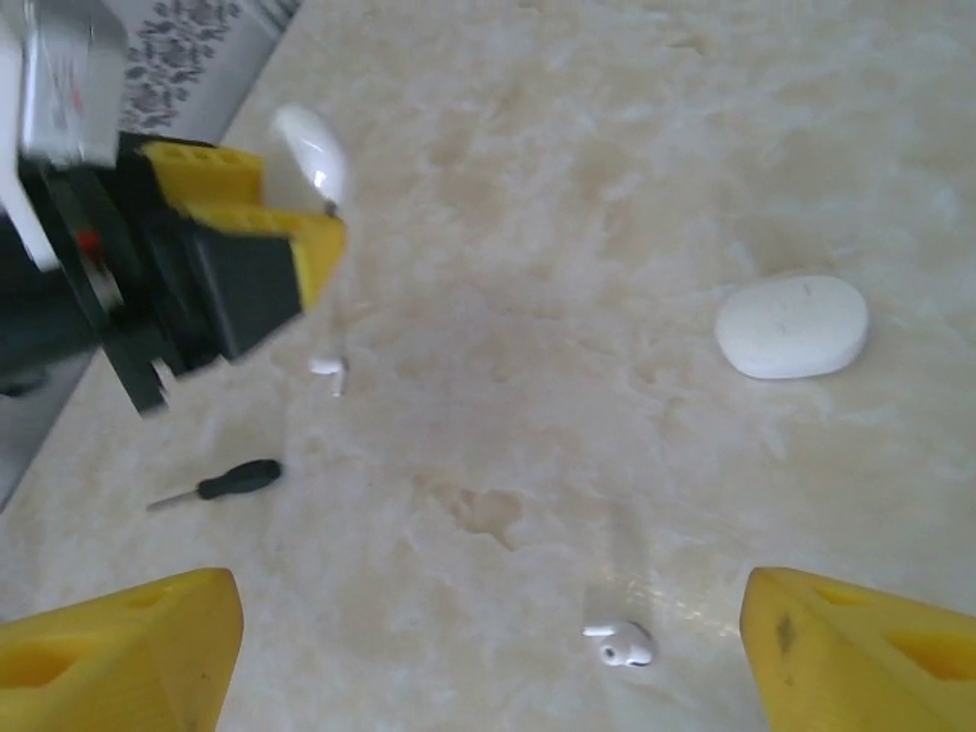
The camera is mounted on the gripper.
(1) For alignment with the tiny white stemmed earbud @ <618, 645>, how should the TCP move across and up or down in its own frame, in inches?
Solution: 2.1 right; 5.4 down
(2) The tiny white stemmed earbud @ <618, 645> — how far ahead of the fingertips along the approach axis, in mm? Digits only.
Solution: 104
